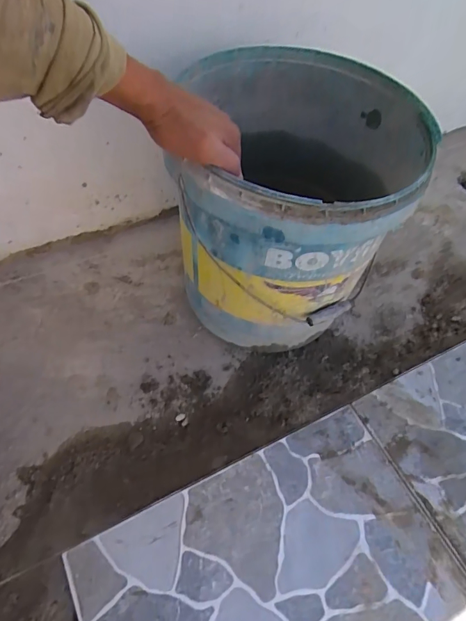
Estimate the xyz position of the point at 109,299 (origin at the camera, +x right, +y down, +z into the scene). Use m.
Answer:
(-0.210, -0.019, 0.711)

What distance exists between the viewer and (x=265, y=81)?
24.70 inches

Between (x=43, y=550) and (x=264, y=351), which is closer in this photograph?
(x=43, y=550)

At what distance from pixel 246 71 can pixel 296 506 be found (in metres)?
0.60

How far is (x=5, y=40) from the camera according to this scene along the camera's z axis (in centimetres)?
27.3

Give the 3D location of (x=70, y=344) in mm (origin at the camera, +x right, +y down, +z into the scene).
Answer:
(-258, 53, 663)

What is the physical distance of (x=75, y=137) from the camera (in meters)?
0.61

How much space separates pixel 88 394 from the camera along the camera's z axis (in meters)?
0.61

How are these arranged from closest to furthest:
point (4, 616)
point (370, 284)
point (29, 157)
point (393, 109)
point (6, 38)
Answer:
point (6, 38)
point (4, 616)
point (393, 109)
point (29, 157)
point (370, 284)

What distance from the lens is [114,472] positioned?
546mm

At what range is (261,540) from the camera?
0.49 metres

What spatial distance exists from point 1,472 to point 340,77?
71.1cm

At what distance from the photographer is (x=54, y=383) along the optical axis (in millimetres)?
613

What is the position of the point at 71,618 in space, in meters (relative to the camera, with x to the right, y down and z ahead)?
(-0.171, 0.327, 0.443)

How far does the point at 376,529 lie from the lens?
50.9cm

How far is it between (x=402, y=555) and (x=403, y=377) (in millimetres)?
240

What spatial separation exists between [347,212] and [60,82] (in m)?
0.27

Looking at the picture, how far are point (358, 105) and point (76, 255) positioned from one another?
524 mm

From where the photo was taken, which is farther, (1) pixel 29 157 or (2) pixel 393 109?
(1) pixel 29 157

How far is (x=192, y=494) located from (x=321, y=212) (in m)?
0.36

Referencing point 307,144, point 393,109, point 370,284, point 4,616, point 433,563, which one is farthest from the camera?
point 370,284

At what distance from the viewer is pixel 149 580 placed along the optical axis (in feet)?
1.51

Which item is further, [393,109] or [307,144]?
[307,144]
